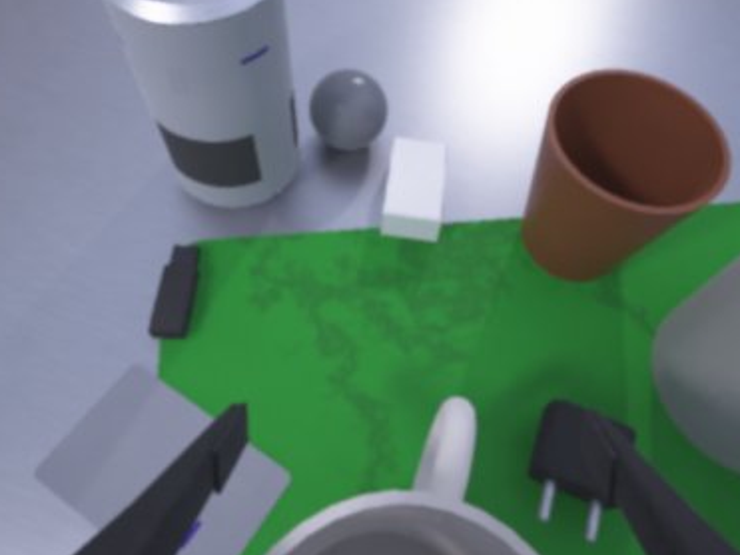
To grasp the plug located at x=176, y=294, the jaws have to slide left.
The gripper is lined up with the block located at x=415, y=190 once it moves 0.0 centimeters right and 5.7 centimeters up.
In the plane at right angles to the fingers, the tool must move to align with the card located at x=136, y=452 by 11.2 centimeters left and 4.0 centimeters down.
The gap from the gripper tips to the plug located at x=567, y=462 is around 8.5 centimeters.
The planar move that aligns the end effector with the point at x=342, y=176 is 4.0 centimeters left and 6.2 centimeters up.
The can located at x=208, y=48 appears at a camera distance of 20.6 centimeters.
